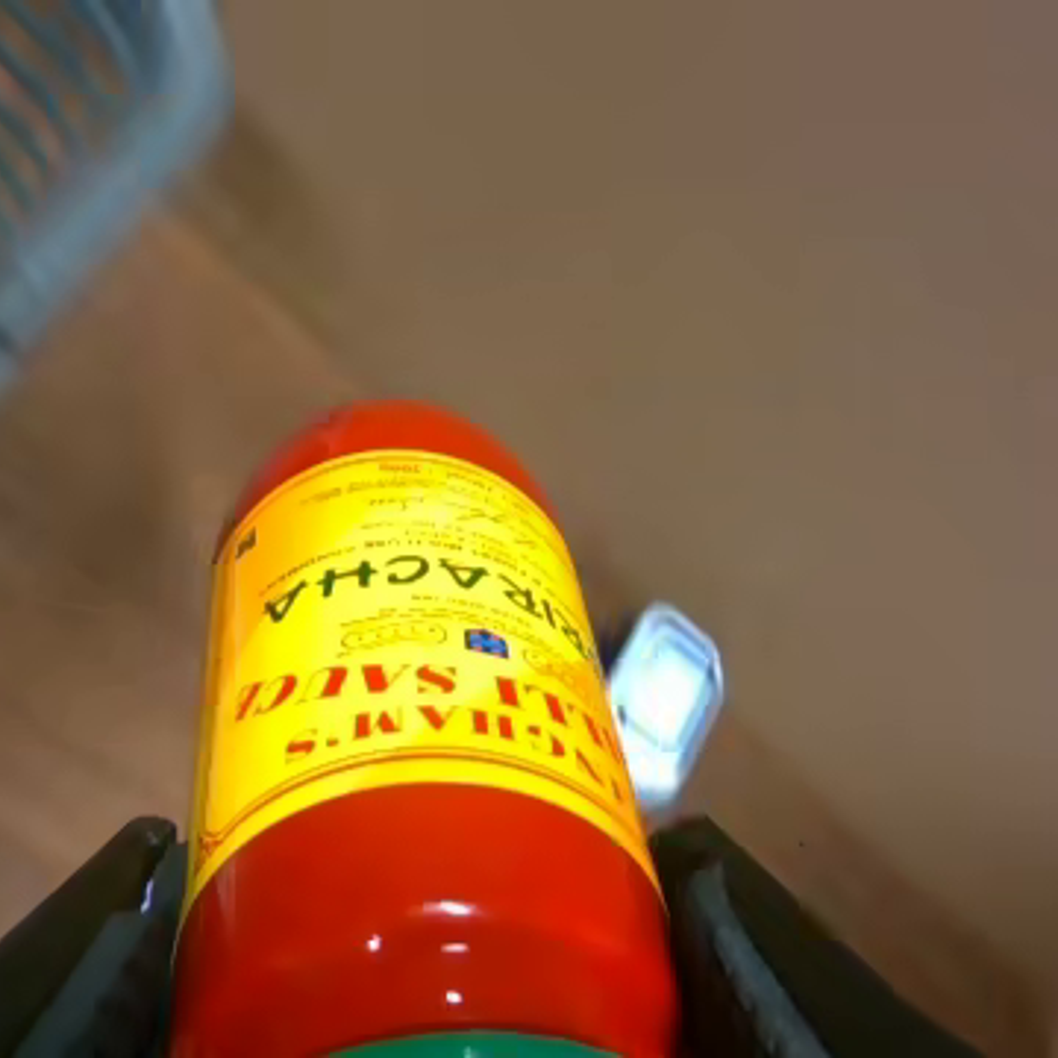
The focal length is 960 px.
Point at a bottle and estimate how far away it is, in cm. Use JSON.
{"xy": [427, 912], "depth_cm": 7.7}
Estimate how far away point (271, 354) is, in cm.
66.6
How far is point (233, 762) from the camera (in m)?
0.098
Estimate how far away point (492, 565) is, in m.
0.113
